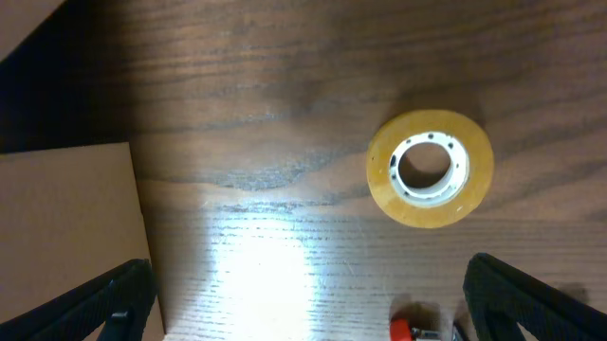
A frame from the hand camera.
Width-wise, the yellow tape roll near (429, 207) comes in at 5.5 cm.
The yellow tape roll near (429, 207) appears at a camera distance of 14.3 cm.
